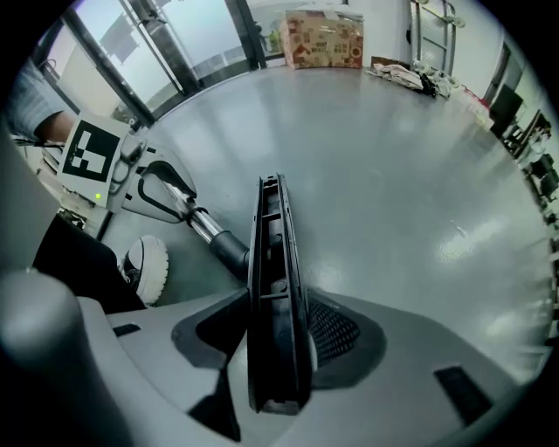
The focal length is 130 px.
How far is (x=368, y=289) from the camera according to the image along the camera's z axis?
0.145m

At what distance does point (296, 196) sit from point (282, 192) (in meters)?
0.063

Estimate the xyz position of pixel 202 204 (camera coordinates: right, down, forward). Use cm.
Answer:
(-16.6, -4.6, 25.3)

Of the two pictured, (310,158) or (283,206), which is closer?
(283,206)

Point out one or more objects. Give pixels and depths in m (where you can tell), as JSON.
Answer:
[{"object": "cardboard box", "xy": [323, 39]}, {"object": "narrow nozzle", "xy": [275, 263], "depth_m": 0.119}, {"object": "wand", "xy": [205, 230], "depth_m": 0.168}]

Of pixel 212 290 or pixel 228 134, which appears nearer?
pixel 212 290

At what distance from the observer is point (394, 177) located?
0.623 feet

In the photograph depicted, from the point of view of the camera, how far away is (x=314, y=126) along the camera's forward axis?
0.278 m

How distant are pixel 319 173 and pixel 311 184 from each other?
3.0cm

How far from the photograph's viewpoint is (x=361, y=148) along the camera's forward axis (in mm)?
226

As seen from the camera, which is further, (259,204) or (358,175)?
(358,175)

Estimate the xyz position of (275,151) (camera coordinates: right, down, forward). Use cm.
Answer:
(-1.1, -16.4, 26.6)

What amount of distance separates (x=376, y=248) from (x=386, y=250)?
0.015 m

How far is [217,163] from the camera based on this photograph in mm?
293

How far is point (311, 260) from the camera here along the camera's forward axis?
0.175 metres

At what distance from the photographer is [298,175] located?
0.229 meters

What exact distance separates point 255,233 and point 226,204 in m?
0.141

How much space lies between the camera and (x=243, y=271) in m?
0.136
